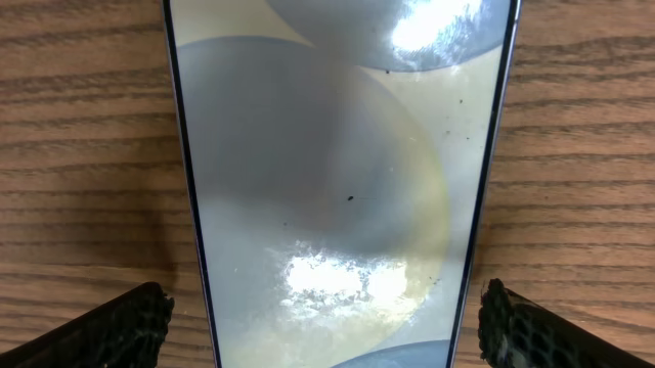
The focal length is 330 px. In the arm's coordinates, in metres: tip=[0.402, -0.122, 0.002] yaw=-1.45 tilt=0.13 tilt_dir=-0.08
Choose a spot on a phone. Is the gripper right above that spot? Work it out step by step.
Phone: pixel (340, 92)
Going straight down, the gripper lands at: (325, 302)
Offset right in the picture: about 0.003 m
Offset up in the picture: about 0.058 m
Picture right, in the arm's axes = (cos(yaw), sin(yaw)) = (cos(-1.45), sin(-1.45)) = (0.121, -0.993)
Picture up, in the arm's axes = (-sin(yaw), cos(yaw)) = (0.993, 0.121)
Move = offset right * picture right + offset up * picture up = 0.003 * (0.121, -0.993) + 0.058 * (0.993, 0.121) = (0.058, 0.004) m
Target = tip + move = (0.402, -0.122) + (0.058, 0.004) = (0.460, -0.118) m
Length of the move = sqrt(0.058^2 + 0.004^2) = 0.058 m
Lined up (within 0.02 m)? 0.058 >= 0.02, so no
